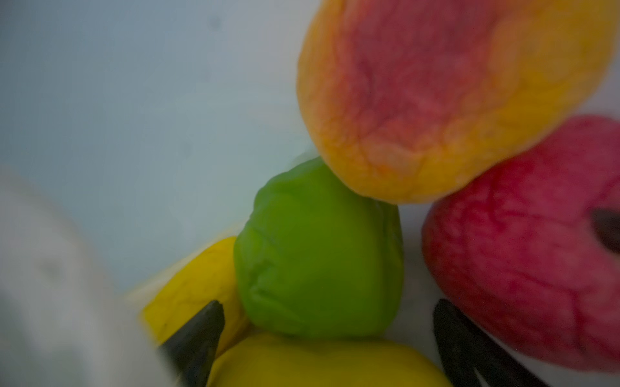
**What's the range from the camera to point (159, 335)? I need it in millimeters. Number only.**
100

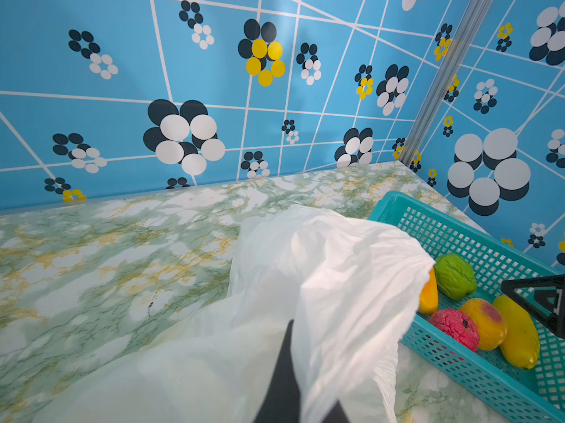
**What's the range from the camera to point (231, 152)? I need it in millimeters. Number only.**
594

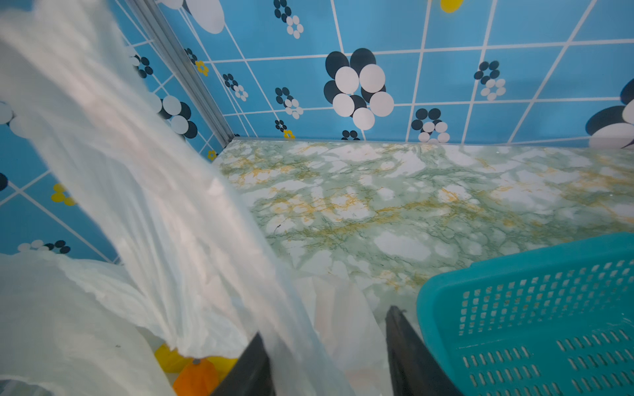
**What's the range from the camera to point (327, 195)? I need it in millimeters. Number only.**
448

